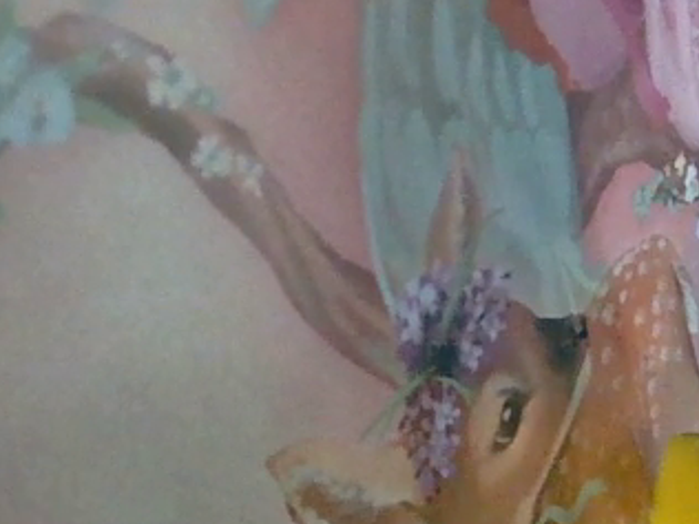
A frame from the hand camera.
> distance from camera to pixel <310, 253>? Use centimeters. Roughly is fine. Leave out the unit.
6
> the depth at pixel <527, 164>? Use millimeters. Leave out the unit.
73
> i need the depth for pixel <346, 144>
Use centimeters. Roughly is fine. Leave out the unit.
6
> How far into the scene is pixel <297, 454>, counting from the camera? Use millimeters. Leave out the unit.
63
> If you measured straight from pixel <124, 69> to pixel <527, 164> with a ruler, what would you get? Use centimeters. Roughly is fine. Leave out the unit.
4
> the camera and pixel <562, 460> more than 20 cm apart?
no
